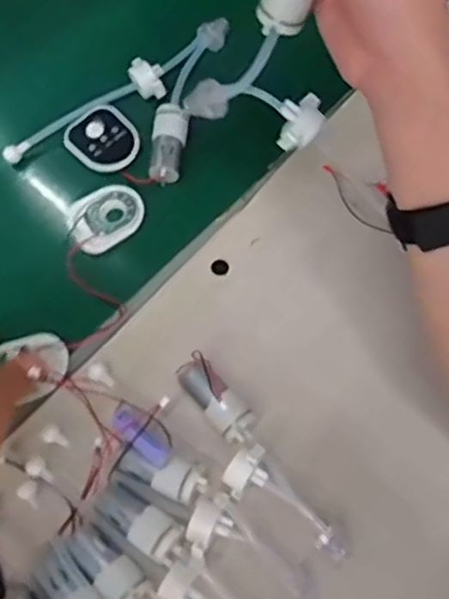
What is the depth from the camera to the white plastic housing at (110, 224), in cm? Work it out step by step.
Opposite edges: (71, 238), (141, 198)
True size across the line of sight ≈ 6.4 cm
Size in pixels = √((141 − 71)² + (238 − 198)²) = 81 px
Focal length ≈ 650 px
Depth = focal length × true size ÷ size in pixels = 650 × 6.4 ÷ 81 = 51.4 cm
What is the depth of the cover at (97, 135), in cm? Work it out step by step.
Opposite edges: (80, 117), (129, 165)
True size across the line of sight ≈ 5.6 cm
Size in pixels = √((129 − 80)² + (165 − 117)²) = 69 px
Depth = focal length × true size ÷ size in pixels = 650 × 5.6 ÷ 69 = 52.8 cm
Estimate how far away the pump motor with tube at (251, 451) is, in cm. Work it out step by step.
Opposite edges: (192, 352), (339, 559)
True size across the line of sight ≈ 16.4 cm
Size in pixels = √((339 − 192)² + (559 − 352)²) = 254 px
Depth = focal length × true size ÷ size in pixels = 650 × 16.4 ÷ 254 = 42.0 cm
